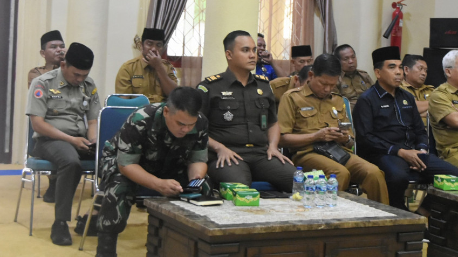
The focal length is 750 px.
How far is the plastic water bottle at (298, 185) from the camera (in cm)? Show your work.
Edge pixels: (299, 166), (297, 200)
Physical size ≈ 19.2 cm
Size in the image = sqrt((299 - 297)^2 + (200 - 166)^2) = 34 px
Distance from the camera = focal length * physical size / size in the image = 750 * 19.2 / 34 = 423.5 cm
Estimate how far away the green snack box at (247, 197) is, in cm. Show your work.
Edge pixels: (233, 197), (259, 197)
Physical size ≈ 13.8 cm
Size in the image = 259 - 233 = 26 px
Distance from the camera = focal length * physical size / size in the image = 750 * 13.8 / 26 = 398.1 cm
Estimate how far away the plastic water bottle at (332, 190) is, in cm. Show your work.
Edge pixels: (333, 173), (331, 207)
Physical size ≈ 18.3 cm
Size in the image = sqrt((333 - 331)^2 + (207 - 173)^2) = 34 px
Distance from the camera = focal length * physical size / size in the image = 750 * 18.3 / 34 = 403.7 cm
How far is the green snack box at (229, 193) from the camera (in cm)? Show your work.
Edge pixels: (219, 186), (248, 187)
Physical size ≈ 15.8 cm
Size in the image = sqrt((248 - 219)^2 + (187 - 186)^2) = 29 px
Distance from the camera = focal length * physical size / size in the image = 750 * 15.8 / 29 = 408.6 cm
